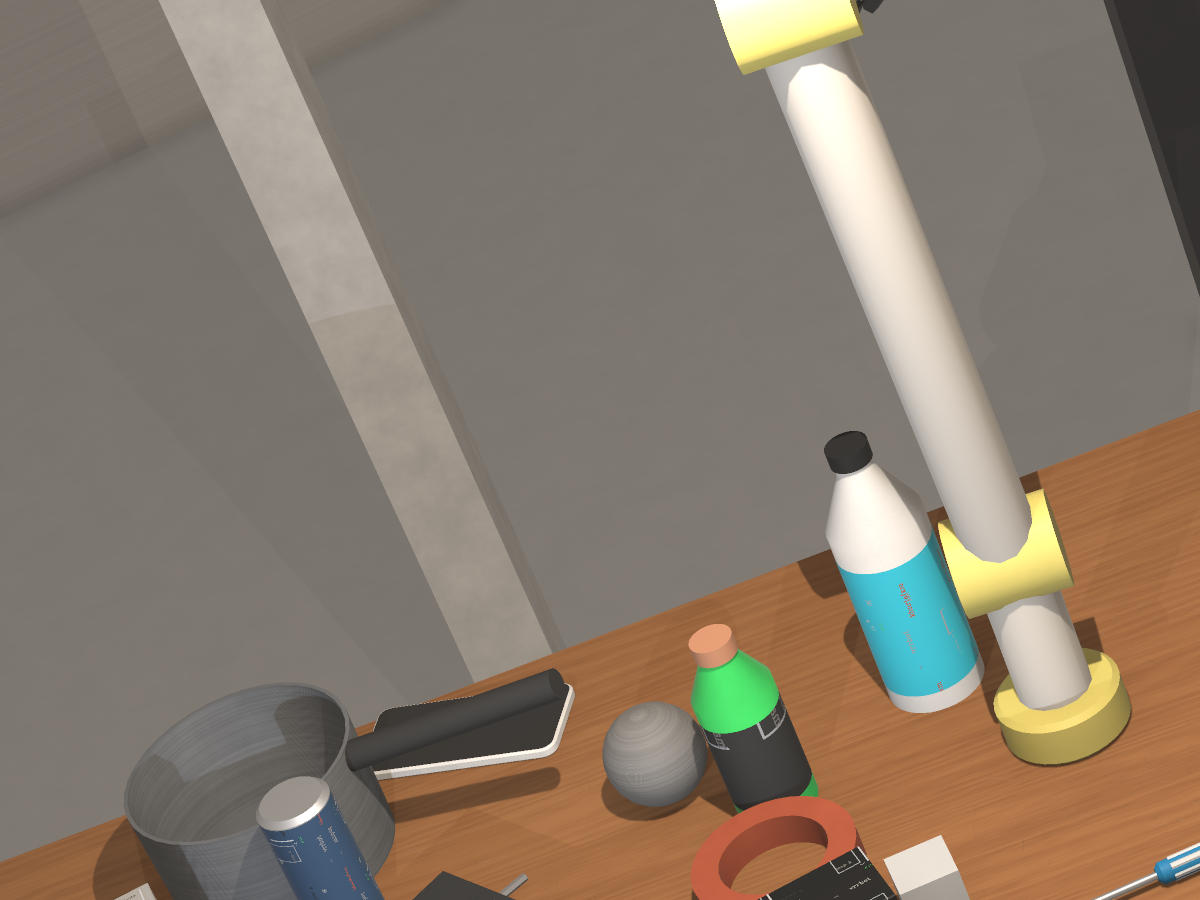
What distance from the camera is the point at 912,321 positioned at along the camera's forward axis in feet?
8.394

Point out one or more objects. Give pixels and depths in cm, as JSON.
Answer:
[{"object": "pot", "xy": [270, 748], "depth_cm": 305.6}]

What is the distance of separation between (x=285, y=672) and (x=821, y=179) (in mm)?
2537

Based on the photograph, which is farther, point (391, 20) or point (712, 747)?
point (391, 20)

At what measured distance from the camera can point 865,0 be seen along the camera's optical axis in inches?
116.80

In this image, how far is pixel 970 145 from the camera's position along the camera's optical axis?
211.25 inches

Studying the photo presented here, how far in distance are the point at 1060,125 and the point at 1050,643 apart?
2.635m

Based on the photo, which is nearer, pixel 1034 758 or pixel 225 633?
pixel 1034 758

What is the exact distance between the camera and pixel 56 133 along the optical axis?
6121 millimetres

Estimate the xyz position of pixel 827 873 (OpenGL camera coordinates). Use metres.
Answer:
(0.143, -0.266, -2.668)

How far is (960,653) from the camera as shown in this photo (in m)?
2.879

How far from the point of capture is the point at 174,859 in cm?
291.9

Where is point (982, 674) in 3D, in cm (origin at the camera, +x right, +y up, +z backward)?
(26.2, -15.4, -290.5)

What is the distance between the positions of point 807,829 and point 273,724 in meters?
0.439

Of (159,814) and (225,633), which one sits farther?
(225,633)

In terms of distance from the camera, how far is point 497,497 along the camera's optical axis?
14.128 ft

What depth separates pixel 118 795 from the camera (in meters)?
4.844

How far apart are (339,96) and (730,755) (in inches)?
133.16
